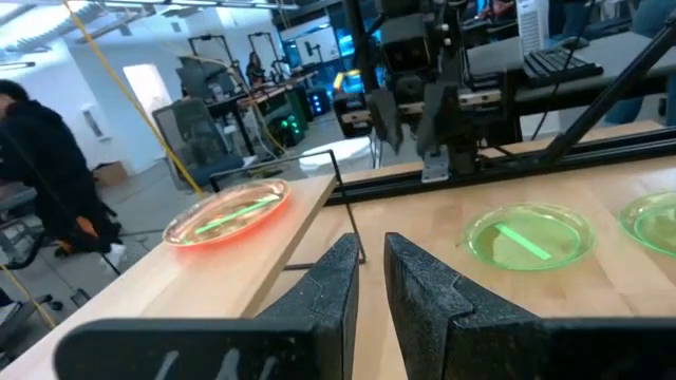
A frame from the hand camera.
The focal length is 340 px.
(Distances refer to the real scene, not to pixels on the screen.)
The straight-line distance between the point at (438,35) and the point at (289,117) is 450cm.
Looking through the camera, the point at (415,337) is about 8cm away.
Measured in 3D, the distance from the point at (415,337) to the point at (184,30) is 553cm.
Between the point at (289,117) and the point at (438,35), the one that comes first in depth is the point at (438,35).
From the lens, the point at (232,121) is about 385cm away.
